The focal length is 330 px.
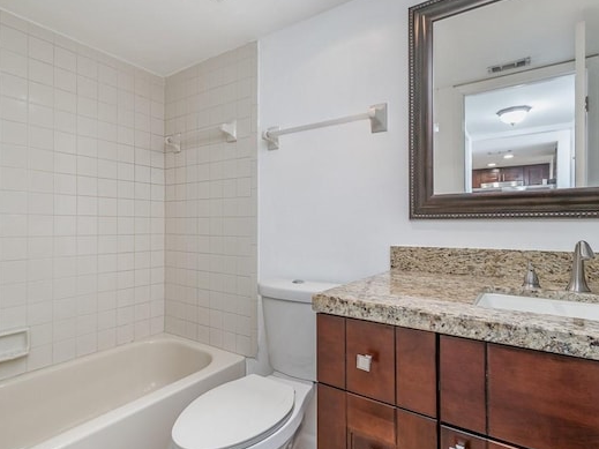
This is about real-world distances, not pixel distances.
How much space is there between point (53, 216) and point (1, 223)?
22 cm

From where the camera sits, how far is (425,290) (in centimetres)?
97

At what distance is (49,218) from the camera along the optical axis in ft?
5.61

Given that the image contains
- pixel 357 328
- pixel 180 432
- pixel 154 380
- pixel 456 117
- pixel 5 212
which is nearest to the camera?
pixel 357 328

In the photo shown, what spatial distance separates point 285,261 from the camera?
1743 mm

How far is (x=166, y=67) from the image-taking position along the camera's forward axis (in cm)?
217

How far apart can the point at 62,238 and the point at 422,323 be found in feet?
6.14

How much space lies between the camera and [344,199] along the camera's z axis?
1.56m

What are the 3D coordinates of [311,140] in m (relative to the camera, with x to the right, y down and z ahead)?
(0.06, -0.42, 1.67)

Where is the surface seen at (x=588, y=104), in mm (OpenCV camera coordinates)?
(914, -380, 1077)

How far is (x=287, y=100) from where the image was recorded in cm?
176

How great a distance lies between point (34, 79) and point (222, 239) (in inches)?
49.5

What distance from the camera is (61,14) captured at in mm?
1605

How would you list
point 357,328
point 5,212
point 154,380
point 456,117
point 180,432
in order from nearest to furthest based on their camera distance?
1. point 357,328
2. point 180,432
3. point 456,117
4. point 5,212
5. point 154,380

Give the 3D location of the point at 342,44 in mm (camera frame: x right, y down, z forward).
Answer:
(200, -851, 1583)

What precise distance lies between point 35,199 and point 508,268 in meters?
2.16

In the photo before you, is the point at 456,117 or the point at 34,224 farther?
the point at 34,224

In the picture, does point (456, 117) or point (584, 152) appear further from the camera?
point (456, 117)

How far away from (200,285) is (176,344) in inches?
16.0

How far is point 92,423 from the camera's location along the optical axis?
48.0 inches

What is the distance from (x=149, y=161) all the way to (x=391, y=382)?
80.6 inches

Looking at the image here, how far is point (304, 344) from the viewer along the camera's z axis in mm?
1434

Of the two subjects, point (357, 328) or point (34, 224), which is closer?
point (357, 328)
